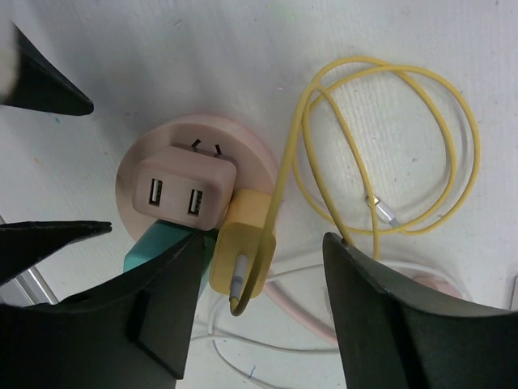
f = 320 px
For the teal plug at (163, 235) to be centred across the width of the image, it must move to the right.
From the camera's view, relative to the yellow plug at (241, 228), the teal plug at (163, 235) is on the left.
